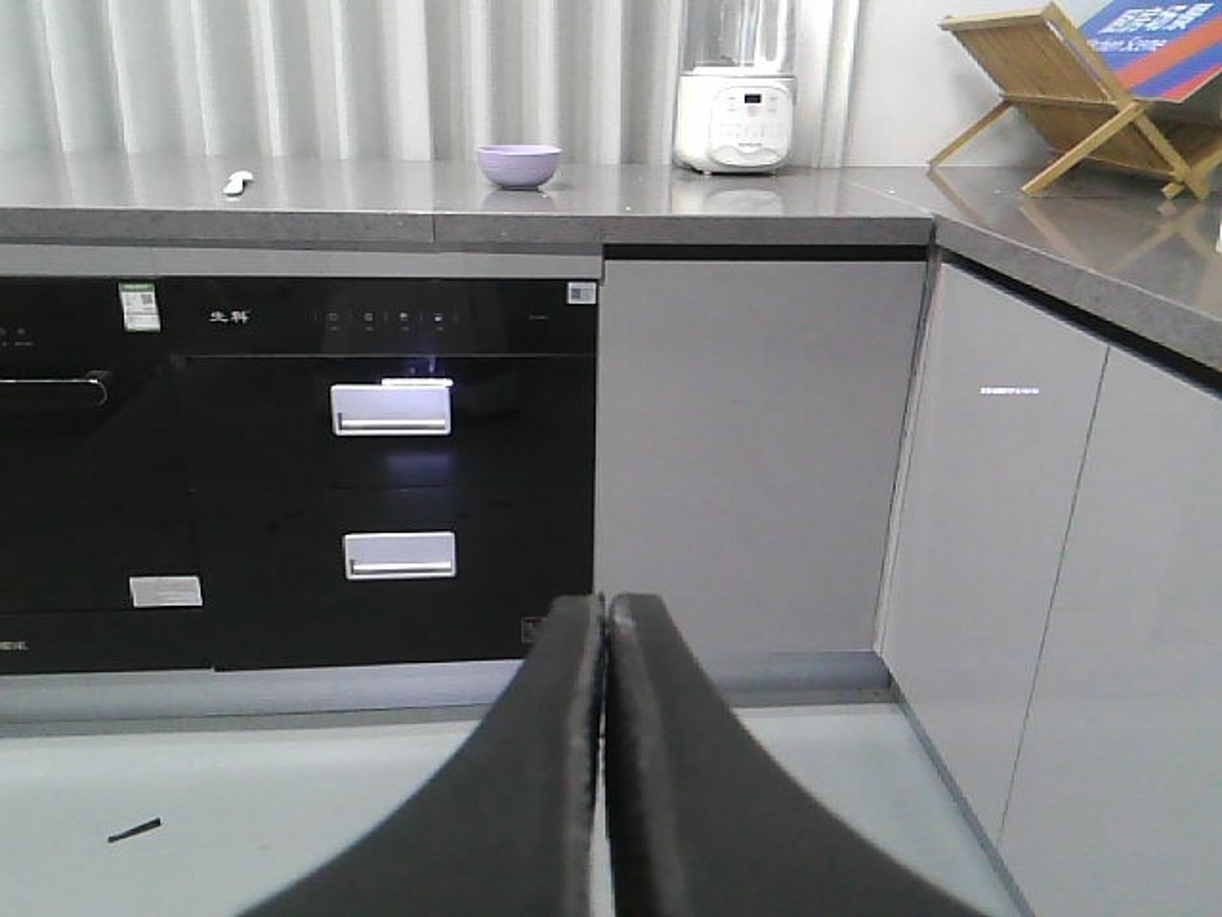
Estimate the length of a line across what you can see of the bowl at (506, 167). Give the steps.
Actual size ≈ 11.6 cm
Edge pixels: (480, 167), (556, 167)
Size in the image = 556 − 480 = 76 px
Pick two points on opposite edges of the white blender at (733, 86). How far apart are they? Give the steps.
Actual size ≈ 20.3 cm
Edge pixels: (678, 86), (793, 86)
Size in the image = 793 − 678 = 115 px
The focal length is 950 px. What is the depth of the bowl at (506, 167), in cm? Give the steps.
Depth = focal length × actual size / size in the image = 950 × 11.6 / 76 = 145.0 cm
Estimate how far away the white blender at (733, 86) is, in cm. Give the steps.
Depth = focal length × actual size / size in the image = 950 × 20.3 / 115 = 167.7 cm
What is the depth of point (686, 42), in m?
1.819
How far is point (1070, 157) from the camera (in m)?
1.439
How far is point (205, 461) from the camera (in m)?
1.365
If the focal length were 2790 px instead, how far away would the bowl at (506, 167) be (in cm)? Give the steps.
Depth = focal length × actual size / size in the image = 2790 × 11.6 / 76 = 425.8 cm
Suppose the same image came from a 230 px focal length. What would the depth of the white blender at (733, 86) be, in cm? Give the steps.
Depth = focal length × actual size / size in the image = 230 × 20.3 / 115 = 40.6 cm
